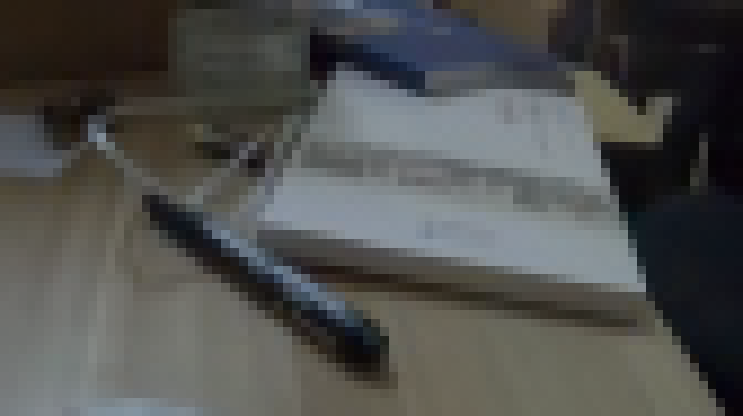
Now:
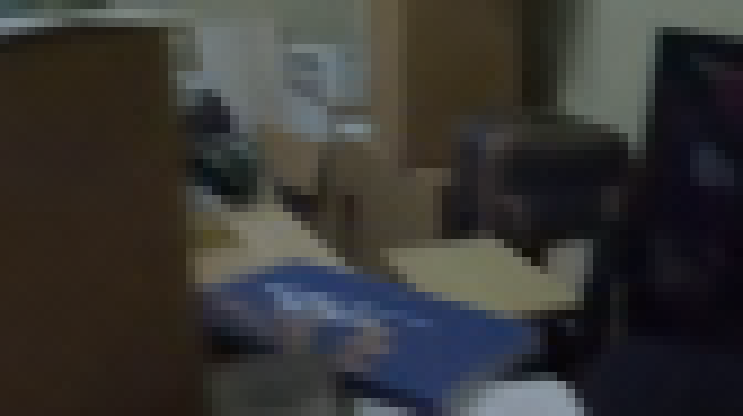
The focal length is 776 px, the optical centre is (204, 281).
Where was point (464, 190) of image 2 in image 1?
[574, 22]
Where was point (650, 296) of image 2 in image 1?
[737, 152]
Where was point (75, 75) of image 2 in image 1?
out of view
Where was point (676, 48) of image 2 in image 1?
out of view
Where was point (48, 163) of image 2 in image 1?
out of view
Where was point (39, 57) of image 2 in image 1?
out of view
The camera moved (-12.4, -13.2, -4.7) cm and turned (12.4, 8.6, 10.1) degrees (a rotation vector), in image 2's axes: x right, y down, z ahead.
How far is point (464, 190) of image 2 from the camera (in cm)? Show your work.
In image 1: (574, 22)
Lens distortion: too large to triangulate
Depth by eye ≈ 188.3 cm
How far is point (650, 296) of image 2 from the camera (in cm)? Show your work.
In image 1: (737, 152)
Lens distortion: too large to triangulate
Depth by eye ≈ 121.9 cm
